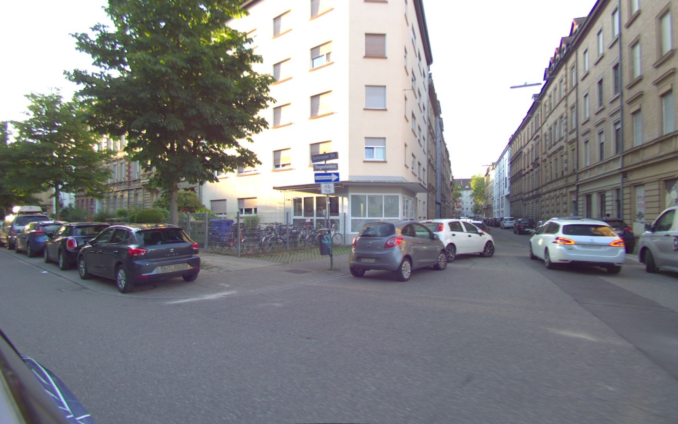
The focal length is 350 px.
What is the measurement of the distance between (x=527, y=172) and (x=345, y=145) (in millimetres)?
40739

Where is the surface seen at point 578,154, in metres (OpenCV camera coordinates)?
(19.48, -4.37, 28.06)

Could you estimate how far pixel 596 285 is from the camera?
306 inches

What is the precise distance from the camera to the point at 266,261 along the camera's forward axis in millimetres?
12564

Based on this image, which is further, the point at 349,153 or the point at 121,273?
the point at 349,153

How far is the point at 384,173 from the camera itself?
19.1 m

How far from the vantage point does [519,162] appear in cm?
5559

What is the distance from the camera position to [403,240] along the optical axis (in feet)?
28.4

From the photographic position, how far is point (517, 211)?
5815cm

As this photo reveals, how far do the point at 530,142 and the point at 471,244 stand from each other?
4197 cm

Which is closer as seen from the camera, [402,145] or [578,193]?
[402,145]

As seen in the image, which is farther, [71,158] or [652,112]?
[71,158]

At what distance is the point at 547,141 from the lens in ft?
123

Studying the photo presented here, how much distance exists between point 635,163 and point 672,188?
9.48 feet

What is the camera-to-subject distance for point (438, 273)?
9.92m

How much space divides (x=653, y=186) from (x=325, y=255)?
1643cm

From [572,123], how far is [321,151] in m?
23.6

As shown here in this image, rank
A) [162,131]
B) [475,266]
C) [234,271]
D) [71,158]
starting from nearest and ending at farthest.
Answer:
[162,131] → [234,271] → [475,266] → [71,158]

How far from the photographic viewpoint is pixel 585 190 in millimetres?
26674

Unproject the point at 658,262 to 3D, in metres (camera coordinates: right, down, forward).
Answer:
(9.18, 1.43, 9.96)

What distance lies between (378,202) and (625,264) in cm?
1160

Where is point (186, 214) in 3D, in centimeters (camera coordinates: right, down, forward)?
(-678, 17, 1622)

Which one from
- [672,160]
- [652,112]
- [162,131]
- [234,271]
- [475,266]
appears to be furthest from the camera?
[652,112]
